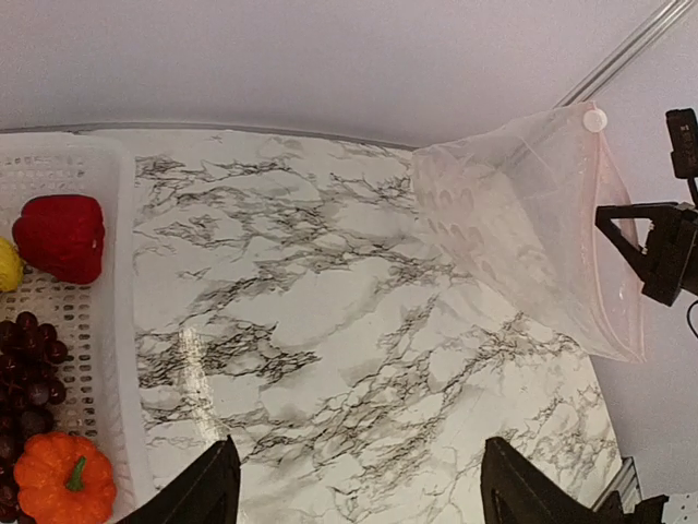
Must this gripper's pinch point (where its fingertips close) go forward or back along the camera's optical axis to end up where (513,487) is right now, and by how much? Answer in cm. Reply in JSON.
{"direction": "back", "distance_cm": 2.4}

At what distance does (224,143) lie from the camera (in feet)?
1.47

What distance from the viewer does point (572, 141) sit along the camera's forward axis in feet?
0.75

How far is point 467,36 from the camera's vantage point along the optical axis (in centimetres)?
45.3

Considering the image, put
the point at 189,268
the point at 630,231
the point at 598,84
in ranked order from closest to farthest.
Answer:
the point at 630,231 → the point at 189,268 → the point at 598,84

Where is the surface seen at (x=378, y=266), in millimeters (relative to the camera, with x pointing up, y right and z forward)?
(3, 30, 470)

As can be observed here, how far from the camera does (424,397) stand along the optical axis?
410 mm

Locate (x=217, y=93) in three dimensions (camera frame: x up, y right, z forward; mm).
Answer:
(233, -183, 427)

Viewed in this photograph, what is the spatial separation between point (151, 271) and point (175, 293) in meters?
0.03

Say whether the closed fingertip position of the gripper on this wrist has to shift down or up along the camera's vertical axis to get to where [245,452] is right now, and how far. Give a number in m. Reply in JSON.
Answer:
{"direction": "down", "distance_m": 0.112}

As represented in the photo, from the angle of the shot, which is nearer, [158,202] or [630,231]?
[630,231]

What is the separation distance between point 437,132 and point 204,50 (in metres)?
0.44

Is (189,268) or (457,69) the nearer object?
(189,268)

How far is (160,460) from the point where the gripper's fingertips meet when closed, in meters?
0.26

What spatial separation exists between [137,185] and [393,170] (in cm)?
38.4

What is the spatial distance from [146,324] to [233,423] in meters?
0.12

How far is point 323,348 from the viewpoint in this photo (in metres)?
0.38

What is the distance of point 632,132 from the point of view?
547 mm

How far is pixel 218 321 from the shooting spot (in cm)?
34.2

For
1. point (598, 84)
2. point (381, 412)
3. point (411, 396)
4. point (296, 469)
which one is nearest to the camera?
point (296, 469)

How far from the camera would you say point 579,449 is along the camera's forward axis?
0.50 meters

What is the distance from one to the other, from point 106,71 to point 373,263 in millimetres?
419

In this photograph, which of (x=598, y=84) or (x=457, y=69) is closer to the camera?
(x=457, y=69)

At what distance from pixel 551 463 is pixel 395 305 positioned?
1.158ft

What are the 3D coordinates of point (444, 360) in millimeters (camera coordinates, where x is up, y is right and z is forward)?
(-116, 112, 449)

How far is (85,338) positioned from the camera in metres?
0.27

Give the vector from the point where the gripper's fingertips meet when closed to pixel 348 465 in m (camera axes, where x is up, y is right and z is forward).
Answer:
(-0.142, -0.008, 0.238)
